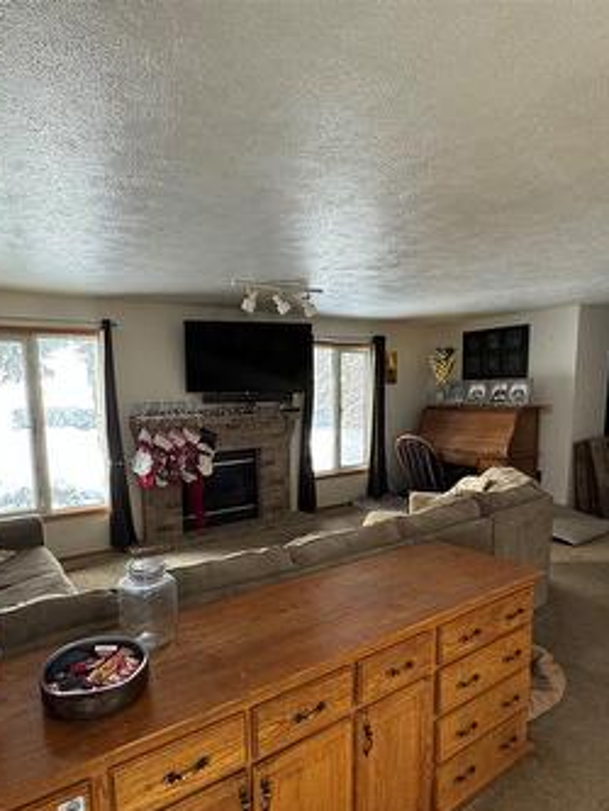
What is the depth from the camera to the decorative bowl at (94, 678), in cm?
112.7
